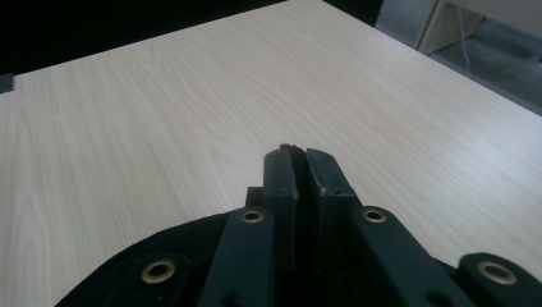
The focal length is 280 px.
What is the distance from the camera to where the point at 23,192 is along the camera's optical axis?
27.1 cm

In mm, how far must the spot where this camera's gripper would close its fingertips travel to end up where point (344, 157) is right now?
194

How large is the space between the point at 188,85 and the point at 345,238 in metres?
0.34

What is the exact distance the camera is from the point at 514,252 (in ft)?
0.75

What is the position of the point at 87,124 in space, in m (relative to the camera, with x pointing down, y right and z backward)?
(-0.034, -0.218, -0.328)

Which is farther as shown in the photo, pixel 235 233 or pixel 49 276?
pixel 49 276

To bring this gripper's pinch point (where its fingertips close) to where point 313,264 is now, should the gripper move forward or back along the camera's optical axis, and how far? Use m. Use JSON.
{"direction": "back", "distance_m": 0.029}

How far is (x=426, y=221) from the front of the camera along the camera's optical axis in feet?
0.81

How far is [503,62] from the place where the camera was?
1.78 metres

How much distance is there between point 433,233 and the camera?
24.0cm

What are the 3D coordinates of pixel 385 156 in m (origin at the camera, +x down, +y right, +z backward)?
(0.004, 0.122, -0.294)

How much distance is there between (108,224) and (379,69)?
14.95 inches

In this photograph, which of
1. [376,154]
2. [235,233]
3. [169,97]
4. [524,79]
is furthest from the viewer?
[524,79]

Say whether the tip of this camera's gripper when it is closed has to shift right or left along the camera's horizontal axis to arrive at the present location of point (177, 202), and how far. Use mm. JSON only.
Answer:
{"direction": "left", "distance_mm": 97}

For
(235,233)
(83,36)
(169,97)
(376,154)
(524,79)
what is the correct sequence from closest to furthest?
(235,233) < (376,154) < (169,97) < (83,36) < (524,79)

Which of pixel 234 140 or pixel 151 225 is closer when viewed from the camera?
pixel 151 225

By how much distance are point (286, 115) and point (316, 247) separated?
0.26 meters

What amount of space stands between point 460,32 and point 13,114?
7.561 ft

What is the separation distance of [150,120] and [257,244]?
0.31m

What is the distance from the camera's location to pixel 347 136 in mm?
313

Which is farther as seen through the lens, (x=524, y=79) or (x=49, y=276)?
(x=524, y=79)

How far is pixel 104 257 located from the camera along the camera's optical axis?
23.0 cm

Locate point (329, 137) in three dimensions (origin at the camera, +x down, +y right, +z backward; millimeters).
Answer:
(-18, 66, -312)

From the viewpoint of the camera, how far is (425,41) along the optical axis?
1749mm

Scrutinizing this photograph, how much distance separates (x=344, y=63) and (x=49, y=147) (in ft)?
1.27

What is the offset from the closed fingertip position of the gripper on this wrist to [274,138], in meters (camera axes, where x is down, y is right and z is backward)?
(-0.023, -0.005, -0.199)

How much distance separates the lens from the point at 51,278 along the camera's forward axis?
220 mm
